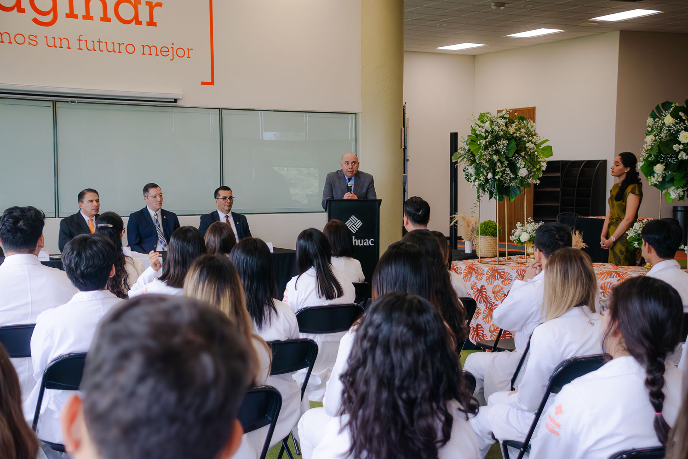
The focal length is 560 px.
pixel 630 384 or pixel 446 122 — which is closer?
pixel 630 384

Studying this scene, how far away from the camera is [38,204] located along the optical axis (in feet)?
19.8

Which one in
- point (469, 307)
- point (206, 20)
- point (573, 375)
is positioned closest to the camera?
point (573, 375)

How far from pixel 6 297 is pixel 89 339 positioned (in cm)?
83

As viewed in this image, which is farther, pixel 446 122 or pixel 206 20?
pixel 446 122

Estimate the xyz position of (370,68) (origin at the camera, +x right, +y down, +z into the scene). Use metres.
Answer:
(0.35, -2.11, 7.29)

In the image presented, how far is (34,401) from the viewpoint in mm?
2271

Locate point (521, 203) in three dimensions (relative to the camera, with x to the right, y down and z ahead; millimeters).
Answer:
(3918, -569, 12266)

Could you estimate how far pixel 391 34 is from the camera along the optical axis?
7.32 m

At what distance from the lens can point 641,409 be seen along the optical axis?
164 cm

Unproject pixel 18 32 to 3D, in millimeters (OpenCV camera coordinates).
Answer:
(-3337, -2018, 5691)

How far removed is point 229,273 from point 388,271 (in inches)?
24.2

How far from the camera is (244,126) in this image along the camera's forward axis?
273 inches

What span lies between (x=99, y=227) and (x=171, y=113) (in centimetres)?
294

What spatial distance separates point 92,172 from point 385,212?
3.62 m

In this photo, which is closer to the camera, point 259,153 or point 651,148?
point 651,148

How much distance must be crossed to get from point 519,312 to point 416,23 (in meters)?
8.30

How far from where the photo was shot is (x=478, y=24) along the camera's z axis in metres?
10.4

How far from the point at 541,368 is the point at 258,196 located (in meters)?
5.30

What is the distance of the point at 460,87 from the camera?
42.3ft

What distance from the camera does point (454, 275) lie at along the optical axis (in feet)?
11.8

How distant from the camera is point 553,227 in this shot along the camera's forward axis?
11.5 feet

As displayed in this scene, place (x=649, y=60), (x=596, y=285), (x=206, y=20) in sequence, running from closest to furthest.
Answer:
1. (x=596, y=285)
2. (x=206, y=20)
3. (x=649, y=60)
